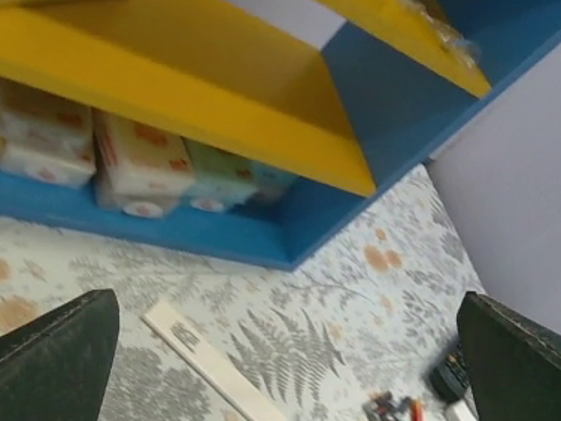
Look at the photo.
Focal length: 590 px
> Can you tell how far the surface at <11, 247> is from the camera, in inches? Round it.
The camera depth at the surface at <11, 247> is 17 inches.
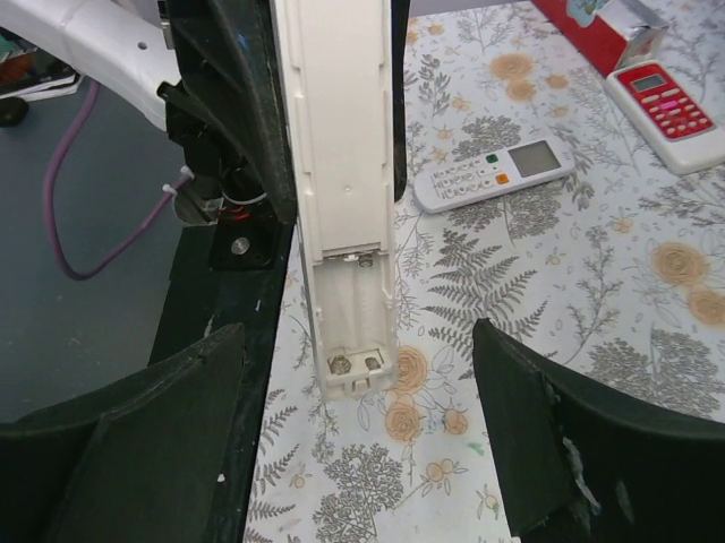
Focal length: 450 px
> Can you tell how far the surface at <557, 449> is from the camera, in inches? Round it.
The camera depth at the surface at <557, 449> is 3 inches.
